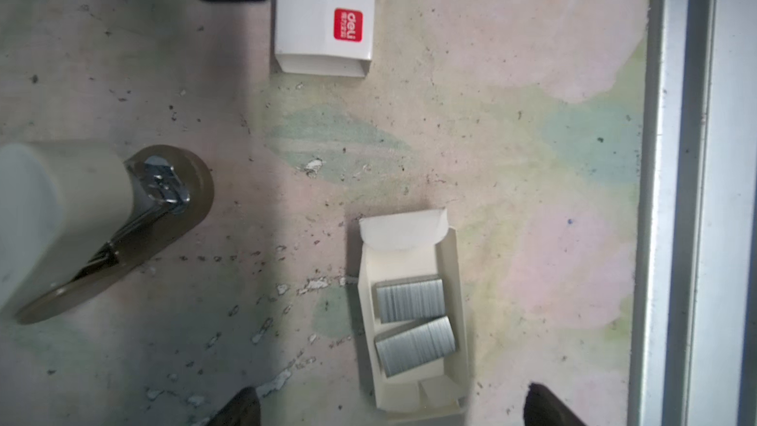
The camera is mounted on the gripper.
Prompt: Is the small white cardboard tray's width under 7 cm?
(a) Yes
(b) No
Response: a

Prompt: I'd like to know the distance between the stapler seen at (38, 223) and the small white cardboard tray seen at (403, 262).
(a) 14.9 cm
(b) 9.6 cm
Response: b

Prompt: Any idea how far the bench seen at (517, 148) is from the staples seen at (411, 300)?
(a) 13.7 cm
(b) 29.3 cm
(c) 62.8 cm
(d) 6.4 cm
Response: d

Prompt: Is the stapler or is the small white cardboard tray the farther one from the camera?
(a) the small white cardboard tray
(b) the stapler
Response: a

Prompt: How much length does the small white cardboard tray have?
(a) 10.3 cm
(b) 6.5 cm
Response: b

